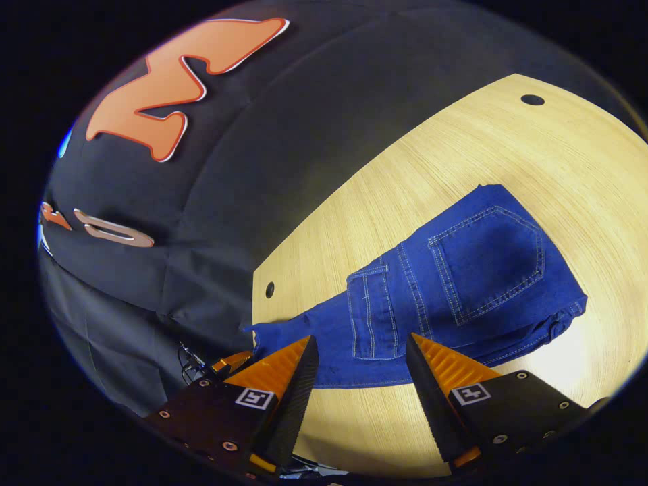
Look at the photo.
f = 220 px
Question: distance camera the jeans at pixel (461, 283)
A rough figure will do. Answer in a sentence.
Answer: That's 0.17 m.

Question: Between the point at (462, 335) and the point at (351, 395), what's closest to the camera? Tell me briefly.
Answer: Closer: the point at (462, 335)

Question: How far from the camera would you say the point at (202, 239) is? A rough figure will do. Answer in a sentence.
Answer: The depth is 0.55 m.

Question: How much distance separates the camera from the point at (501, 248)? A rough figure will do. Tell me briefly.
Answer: About 0.15 m from the camera.

